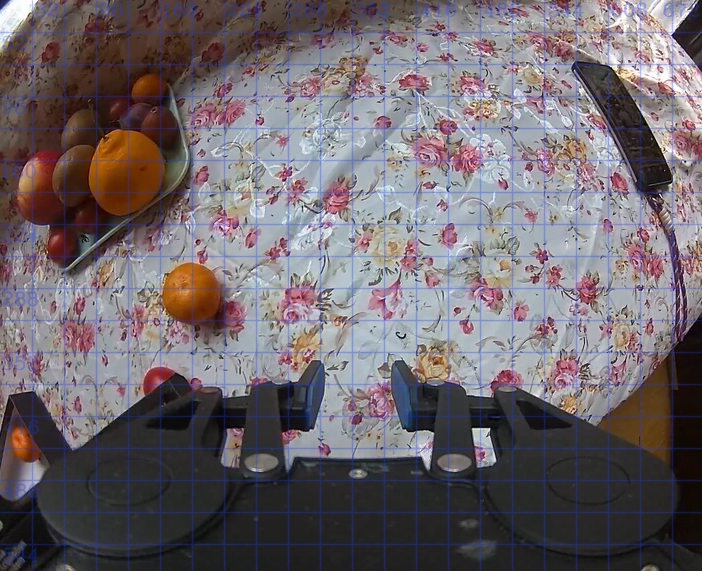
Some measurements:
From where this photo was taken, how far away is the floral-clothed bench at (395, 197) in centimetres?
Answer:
Around 23.2 cm.
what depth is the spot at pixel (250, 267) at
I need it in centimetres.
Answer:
Around 22.9 cm.
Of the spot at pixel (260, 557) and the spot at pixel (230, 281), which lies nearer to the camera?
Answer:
The spot at pixel (260, 557).
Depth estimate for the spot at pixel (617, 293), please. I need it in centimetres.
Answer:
Around 21.6 cm.
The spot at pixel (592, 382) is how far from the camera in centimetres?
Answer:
Around 21.0 cm.
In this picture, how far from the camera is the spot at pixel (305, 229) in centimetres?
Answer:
Around 23.1 cm.
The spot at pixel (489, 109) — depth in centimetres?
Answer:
Around 23.9 cm.
